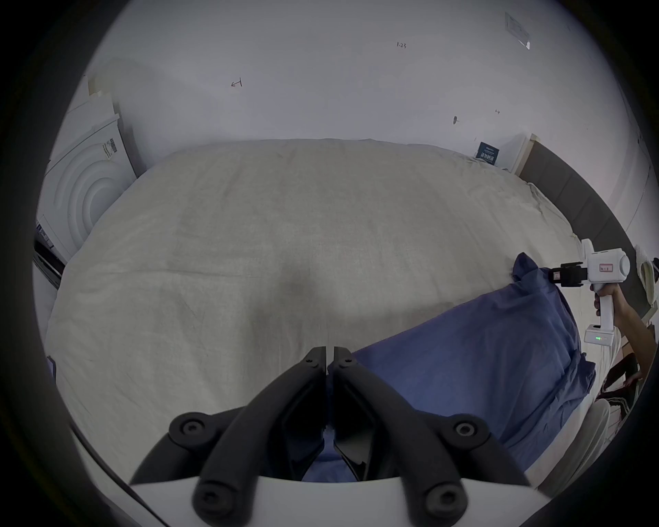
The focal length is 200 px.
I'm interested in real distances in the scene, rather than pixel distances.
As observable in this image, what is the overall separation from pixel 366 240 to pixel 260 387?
0.246 meters

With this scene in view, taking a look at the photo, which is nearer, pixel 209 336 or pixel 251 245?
pixel 209 336

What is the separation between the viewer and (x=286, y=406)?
0.188 feet

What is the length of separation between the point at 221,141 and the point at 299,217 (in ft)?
2.351

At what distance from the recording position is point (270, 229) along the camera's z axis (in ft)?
0.980

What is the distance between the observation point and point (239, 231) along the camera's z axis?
0.957ft

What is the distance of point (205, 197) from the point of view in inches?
13.98

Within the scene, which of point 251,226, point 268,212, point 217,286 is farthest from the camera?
point 268,212

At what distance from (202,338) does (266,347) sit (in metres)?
0.082

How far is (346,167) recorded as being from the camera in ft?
1.542

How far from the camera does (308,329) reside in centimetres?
20.7

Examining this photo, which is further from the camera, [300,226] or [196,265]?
[300,226]

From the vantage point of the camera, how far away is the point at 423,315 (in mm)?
224

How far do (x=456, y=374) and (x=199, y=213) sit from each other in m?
0.484

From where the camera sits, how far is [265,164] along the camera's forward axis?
470 millimetres

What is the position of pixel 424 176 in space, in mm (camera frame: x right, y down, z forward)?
(269, -252, 482)

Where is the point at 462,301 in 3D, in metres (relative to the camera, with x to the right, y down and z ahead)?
(0.193, 0.054, 0.238)

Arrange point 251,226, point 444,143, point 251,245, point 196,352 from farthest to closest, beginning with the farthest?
point 444,143
point 251,226
point 251,245
point 196,352

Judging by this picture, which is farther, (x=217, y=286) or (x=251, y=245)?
(x=251, y=245)

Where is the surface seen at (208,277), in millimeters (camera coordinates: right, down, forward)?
(-168, 19, 235)

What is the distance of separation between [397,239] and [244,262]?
0.773 ft

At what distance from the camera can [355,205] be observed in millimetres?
355

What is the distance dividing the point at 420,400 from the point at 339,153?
2.049 ft
